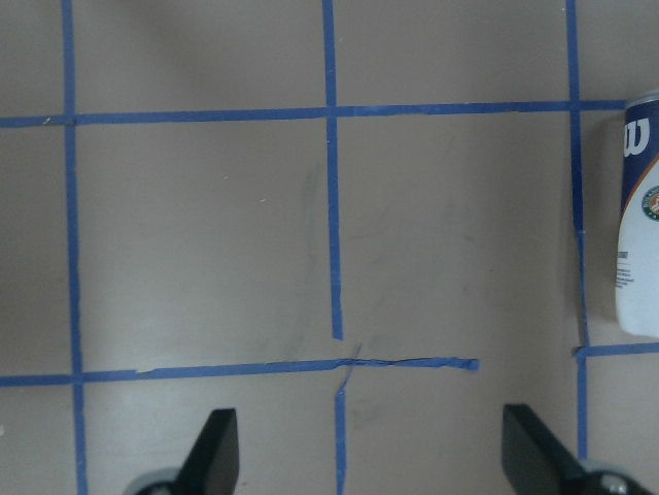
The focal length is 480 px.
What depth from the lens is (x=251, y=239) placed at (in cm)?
45.1

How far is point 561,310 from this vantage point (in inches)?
18.34

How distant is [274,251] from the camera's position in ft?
1.483

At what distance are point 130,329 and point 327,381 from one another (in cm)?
19.2

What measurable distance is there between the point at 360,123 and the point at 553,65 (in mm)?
195

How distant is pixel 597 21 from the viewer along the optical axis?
18.15 inches

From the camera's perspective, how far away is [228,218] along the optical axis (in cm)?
45.0

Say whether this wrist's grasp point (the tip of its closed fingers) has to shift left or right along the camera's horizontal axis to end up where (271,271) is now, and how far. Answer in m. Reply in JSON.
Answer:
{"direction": "left", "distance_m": 0.068}

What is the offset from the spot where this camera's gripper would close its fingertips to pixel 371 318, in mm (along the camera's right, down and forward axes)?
(26, 8, 297)

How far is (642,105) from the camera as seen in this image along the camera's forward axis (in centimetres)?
41.6

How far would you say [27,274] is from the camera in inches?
17.42

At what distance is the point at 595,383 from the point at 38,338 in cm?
53.6

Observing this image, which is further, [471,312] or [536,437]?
[471,312]

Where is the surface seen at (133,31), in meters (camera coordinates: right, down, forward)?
(-0.184, -0.202, 0.443)

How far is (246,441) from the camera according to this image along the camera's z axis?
1.491ft

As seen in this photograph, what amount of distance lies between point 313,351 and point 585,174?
1.030 feet

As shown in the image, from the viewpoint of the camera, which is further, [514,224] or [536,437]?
[514,224]

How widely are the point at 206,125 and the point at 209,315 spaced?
0.178 m

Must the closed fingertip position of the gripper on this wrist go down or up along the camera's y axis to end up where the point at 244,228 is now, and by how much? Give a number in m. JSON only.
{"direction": "up", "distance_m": 0.077}

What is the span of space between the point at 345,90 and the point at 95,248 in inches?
10.91

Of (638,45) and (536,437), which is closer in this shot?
(536,437)

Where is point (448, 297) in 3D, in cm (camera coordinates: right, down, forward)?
(11.3, 4.6, 46.0)

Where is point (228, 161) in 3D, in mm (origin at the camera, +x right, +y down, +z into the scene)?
(-96, -82, 449)

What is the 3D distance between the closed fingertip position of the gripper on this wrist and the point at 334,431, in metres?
0.320

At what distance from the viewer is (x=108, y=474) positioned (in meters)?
0.449
